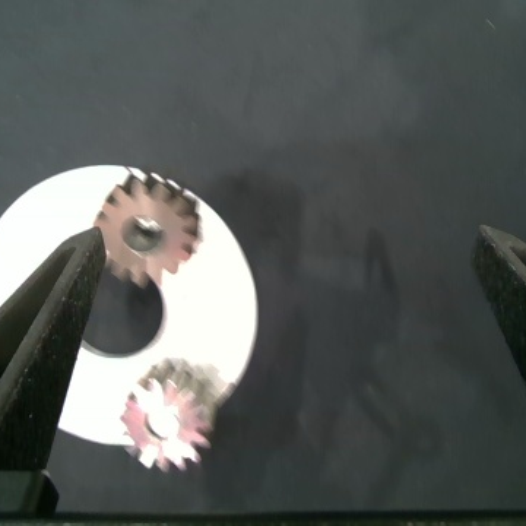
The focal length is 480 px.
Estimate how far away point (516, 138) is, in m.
0.223
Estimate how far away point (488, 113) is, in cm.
22.2
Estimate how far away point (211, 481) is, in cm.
25.1
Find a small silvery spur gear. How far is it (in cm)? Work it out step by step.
Position in the image: (148, 218)
Opposite edges: (116, 275), (177, 184)
Apparent size = √((177 − 116)² + (275 − 184)²) = 110 px
Real size ≈ 4.3 cm
Depth = focal length × real size ÷ apparent size = 480 × 4.3 ÷ 110 = 18.8 cm
